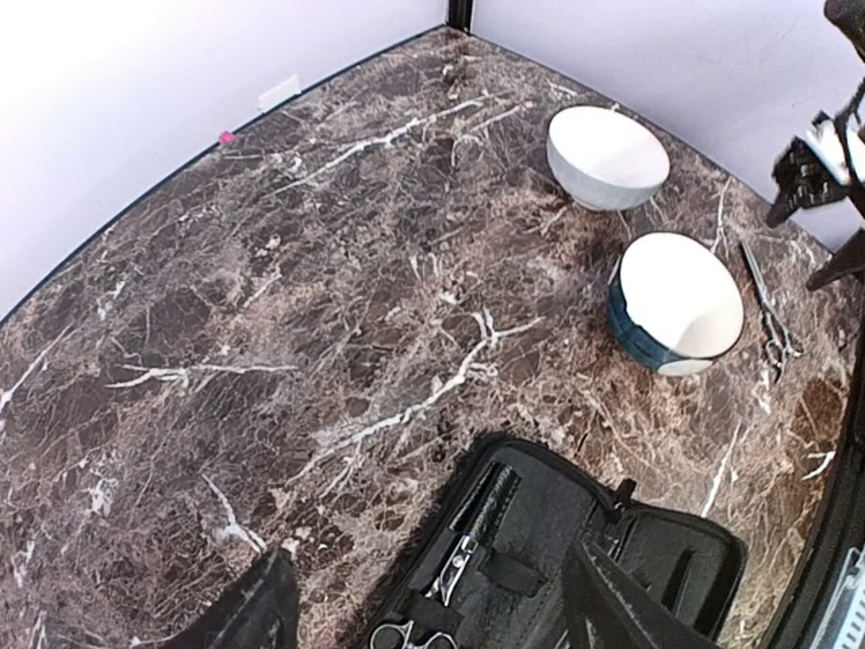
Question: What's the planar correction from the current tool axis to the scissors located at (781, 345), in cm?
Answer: right 34.7 centimetres, down 7.5 centimetres

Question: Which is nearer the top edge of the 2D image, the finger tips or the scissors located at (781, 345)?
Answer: the scissors located at (781, 345)

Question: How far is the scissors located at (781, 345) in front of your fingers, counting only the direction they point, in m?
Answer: 0.257 metres

